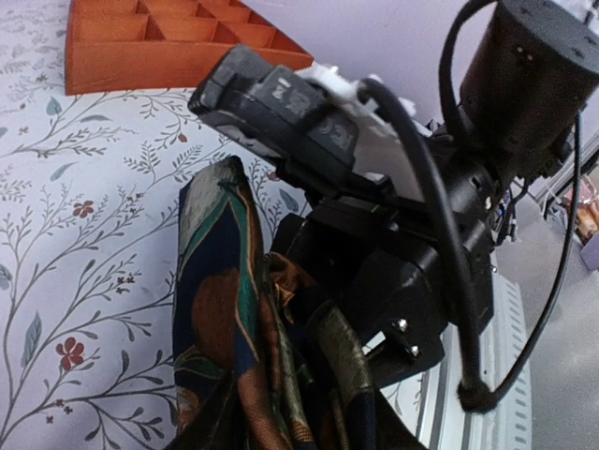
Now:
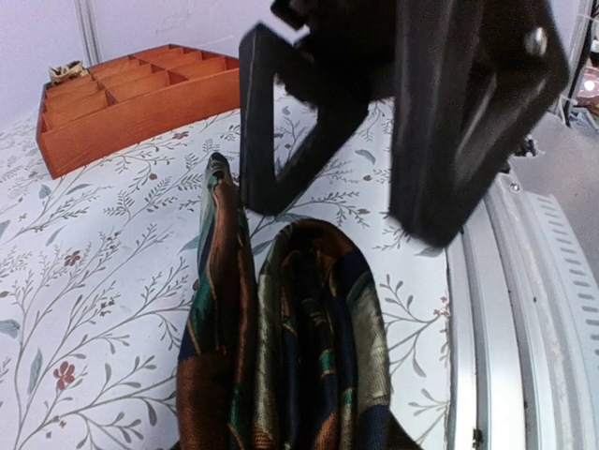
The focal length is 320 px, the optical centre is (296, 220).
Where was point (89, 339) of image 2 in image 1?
[102, 318]
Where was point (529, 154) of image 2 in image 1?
[509, 239]
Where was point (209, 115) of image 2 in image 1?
hidden
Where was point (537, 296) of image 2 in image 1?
[487, 370]
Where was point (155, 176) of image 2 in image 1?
[185, 139]
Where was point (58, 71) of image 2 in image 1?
out of view
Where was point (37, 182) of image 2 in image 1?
[46, 91]
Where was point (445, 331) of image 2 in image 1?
[420, 381]
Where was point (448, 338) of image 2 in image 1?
[422, 388]
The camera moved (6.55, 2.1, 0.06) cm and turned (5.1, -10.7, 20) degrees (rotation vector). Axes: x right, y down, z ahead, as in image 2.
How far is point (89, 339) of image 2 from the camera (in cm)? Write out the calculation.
Same point in image 1: (102, 318)
Lens distortion: too large to triangulate
Depth by eye ≈ 13.9 cm
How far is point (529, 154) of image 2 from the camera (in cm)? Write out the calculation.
Same point in image 1: (509, 239)
Lens distortion: too large to triangulate
Depth by eye ≈ 30.1 cm
